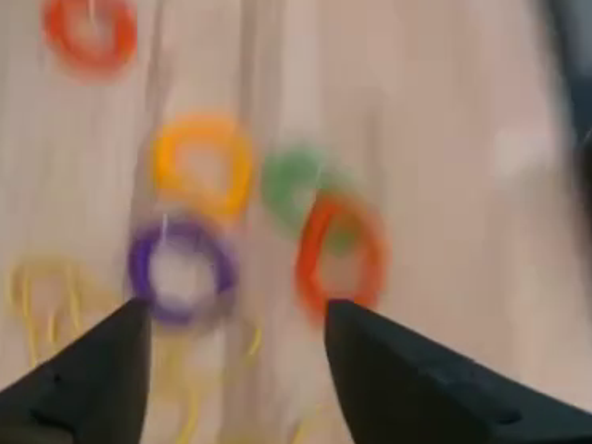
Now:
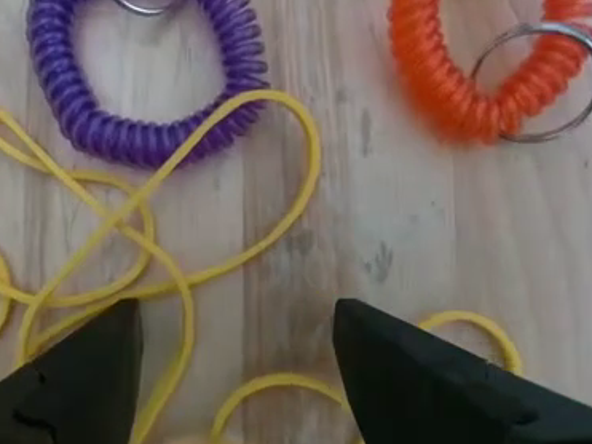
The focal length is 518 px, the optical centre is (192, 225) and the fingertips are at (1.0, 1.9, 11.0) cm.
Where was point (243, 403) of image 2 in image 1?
out of view
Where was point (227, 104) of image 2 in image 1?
[218, 299]
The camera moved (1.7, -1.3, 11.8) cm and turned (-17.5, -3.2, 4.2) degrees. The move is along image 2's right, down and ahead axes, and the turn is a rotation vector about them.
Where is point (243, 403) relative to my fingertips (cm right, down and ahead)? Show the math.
Same point in image 1: out of view, so can't triangulate
Depth ≈ 10.7 cm
Right of the camera = (x − centre x) × depth ÷ focal length = (243 − 192) × 10.7 ÷ 518 = 1.1 cm
Down from the camera = (y − centre y) × depth ÷ focal length = (403 − 225) × 10.7 ÷ 518 = 3.7 cm
From the fingertips = (right, down, depth) − fingertips = (1.1, 3.7, 10.7) − (1.0, 1.9, 11.0) = (0.1, 1.8, -0.3) cm
Would closing now pinch that exact spot? maybe
